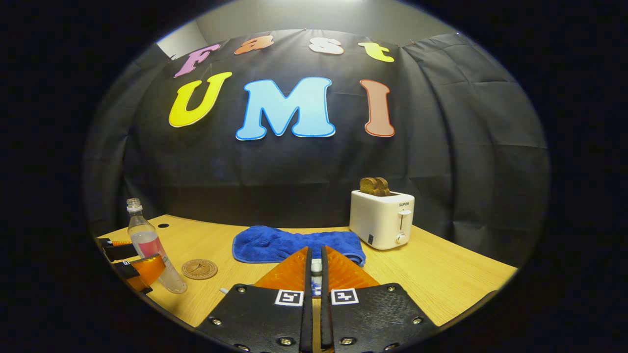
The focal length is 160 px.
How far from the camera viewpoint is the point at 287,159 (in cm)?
56.8

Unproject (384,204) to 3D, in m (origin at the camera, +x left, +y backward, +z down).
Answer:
(-0.175, -0.361, 0.067)

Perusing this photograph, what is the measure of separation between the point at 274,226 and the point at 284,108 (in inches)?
21.23

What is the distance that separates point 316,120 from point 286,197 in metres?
0.352

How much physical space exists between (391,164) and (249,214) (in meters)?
0.644

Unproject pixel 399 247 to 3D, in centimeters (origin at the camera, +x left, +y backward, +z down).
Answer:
(-24.8, -37.5, 22.3)

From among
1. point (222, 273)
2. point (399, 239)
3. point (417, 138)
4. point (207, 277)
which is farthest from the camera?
point (417, 138)

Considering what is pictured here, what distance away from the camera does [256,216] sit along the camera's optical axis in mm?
582

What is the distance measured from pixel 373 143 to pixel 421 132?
0.273 meters

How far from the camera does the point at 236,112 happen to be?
1.748 ft

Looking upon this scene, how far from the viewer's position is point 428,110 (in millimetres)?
533

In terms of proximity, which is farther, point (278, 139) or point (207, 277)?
point (278, 139)

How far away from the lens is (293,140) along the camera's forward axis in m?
0.564

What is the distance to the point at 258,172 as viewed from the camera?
22.11 inches

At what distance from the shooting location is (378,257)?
0.339 metres

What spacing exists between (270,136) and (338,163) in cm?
28.8

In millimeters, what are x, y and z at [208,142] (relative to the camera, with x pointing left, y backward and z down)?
(444, -528, -180)

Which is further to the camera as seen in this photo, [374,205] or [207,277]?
[374,205]

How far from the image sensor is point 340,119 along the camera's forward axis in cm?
57.6

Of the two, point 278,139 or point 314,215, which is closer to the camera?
point 278,139

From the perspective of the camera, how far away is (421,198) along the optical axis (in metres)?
0.590

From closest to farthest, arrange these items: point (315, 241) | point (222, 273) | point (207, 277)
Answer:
point (207, 277), point (222, 273), point (315, 241)

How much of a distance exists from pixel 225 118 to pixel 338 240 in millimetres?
665
